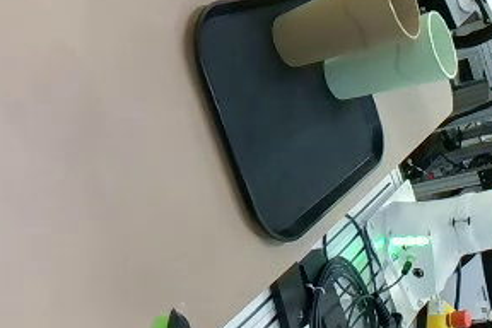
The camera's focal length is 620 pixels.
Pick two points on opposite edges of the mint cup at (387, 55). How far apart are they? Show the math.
Actual size: about 17.2 cm
Edge pixels: (323, 69), (452, 43)
Size in pixels = sqrt((452 - 323)^2 + (69 - 43)^2) = 132 px
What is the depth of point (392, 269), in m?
1.114
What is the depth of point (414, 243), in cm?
113.3
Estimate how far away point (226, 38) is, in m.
0.648
